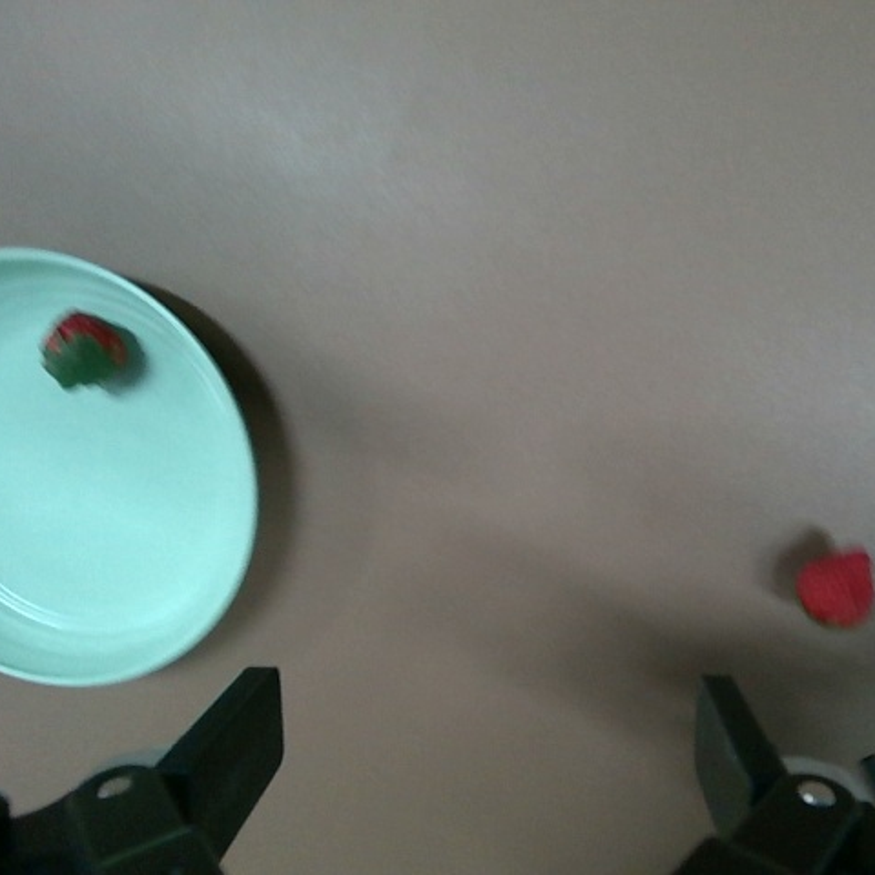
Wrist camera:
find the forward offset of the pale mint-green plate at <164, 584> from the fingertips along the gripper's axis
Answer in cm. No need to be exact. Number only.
17

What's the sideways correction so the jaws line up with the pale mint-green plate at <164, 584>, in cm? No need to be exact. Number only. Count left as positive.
+17

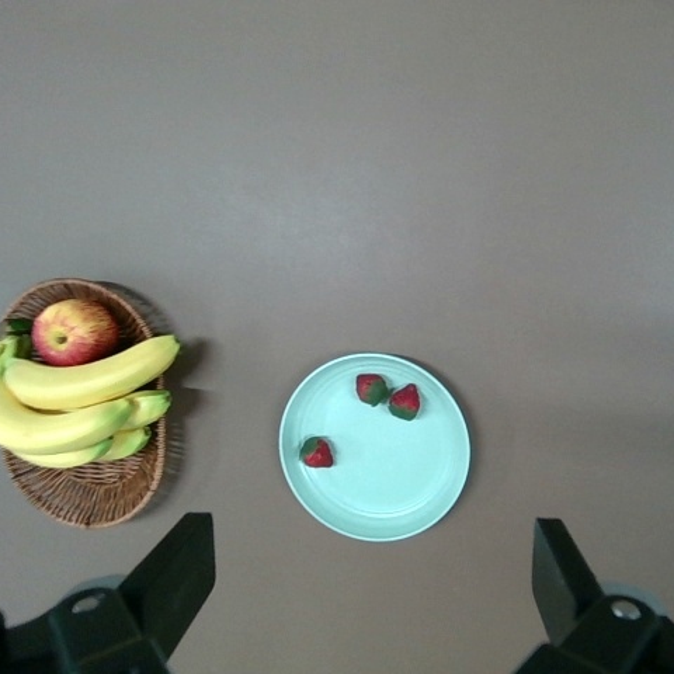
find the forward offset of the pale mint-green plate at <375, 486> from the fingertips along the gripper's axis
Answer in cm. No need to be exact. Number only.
41

